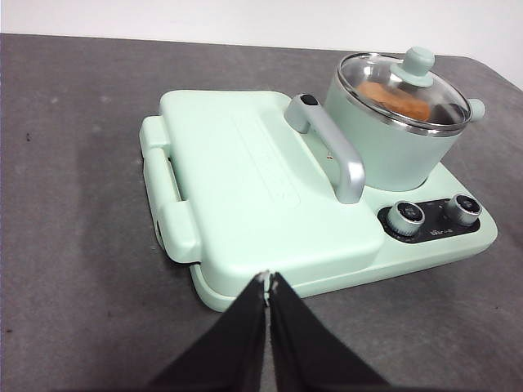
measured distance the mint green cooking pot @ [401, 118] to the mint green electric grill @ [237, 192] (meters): 0.178
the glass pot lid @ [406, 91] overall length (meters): 0.153
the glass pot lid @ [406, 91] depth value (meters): 0.410
